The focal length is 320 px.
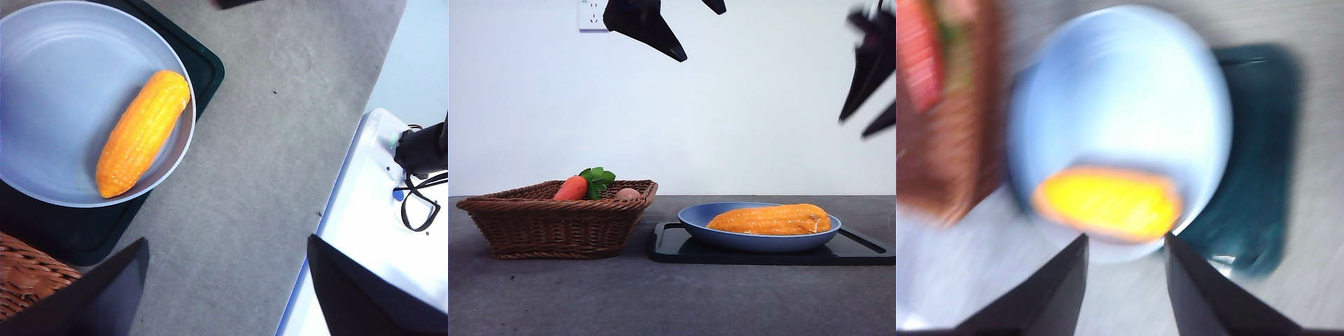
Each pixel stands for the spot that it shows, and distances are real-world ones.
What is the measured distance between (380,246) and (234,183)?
0.702ft

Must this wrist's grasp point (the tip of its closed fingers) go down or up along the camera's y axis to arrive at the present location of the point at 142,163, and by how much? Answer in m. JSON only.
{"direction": "up", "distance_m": 0.034}

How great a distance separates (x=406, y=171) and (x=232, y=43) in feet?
0.986

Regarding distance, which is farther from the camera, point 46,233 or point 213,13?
point 213,13

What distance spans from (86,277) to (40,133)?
0.260m

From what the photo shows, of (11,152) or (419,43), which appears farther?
(419,43)

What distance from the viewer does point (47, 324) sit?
0.228 ft

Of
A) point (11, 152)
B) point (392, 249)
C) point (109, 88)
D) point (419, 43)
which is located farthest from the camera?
point (419, 43)

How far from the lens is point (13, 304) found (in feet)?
0.807

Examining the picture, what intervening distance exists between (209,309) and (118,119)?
8.55 inches

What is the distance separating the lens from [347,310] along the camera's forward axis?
0.089 metres

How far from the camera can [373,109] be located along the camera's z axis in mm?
467

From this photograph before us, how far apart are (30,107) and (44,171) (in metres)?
0.064

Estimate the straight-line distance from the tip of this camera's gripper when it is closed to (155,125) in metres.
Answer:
0.200

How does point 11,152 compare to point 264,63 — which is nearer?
point 11,152

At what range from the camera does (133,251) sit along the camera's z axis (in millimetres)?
107

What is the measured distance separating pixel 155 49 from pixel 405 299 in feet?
1.101

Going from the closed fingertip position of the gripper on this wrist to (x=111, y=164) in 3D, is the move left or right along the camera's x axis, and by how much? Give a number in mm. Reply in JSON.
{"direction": "left", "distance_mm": 107}

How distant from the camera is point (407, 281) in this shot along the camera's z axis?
420 mm

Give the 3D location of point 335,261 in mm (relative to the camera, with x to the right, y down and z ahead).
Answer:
(32, 28, 97)

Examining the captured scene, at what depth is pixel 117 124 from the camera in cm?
32.8

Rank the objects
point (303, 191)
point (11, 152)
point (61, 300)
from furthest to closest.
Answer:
point (303, 191) > point (11, 152) > point (61, 300)

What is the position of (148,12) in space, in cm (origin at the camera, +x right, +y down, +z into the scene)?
(-9.2, -17.8, 36.3)

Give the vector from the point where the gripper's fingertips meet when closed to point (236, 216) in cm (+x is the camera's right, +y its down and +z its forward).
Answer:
(0.8, 2.5, 23.4)

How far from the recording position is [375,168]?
17.27 inches

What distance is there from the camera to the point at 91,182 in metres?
0.307

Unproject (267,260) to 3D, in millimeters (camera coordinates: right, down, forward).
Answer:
(44, 105, 361)
